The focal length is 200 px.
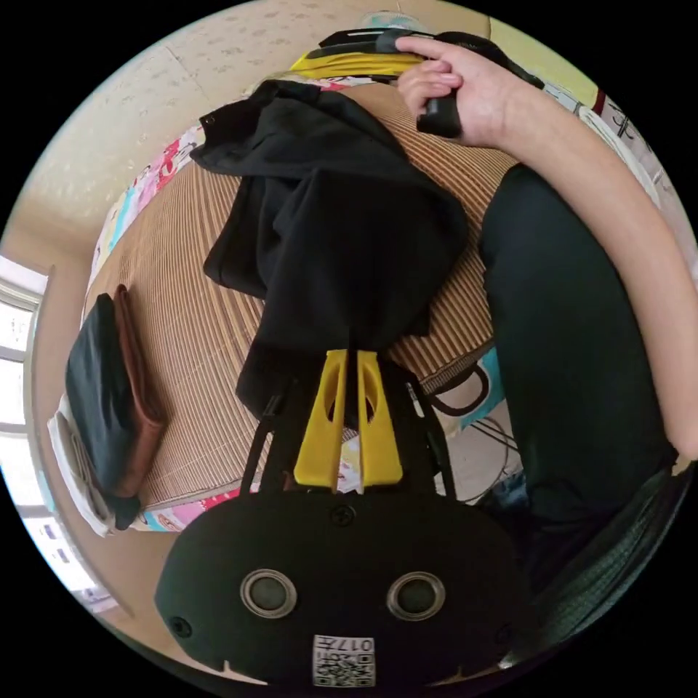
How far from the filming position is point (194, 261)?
23.5 cm

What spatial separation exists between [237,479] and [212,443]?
5.1 cm

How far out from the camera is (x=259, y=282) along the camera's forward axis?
0.195m

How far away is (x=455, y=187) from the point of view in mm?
205

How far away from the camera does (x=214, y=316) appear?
0.215 meters

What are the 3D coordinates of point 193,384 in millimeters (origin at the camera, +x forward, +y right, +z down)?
(207, -201, 36)

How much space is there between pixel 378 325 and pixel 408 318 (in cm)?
2.8

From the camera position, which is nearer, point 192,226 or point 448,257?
point 448,257

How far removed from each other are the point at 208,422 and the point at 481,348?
0.315m

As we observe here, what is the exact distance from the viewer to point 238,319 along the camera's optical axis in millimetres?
209

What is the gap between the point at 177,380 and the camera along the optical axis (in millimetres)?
212

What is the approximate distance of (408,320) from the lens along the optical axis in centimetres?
17.5

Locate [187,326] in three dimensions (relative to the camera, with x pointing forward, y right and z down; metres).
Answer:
(0.220, -0.225, -0.040)

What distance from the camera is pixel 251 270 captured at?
19.3 centimetres

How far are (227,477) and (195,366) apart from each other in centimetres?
14.0

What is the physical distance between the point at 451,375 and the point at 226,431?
24.7 centimetres

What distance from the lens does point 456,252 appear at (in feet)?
0.576

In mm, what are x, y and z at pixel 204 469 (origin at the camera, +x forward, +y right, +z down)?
(191, -187, 142)

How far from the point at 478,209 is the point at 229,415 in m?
0.395
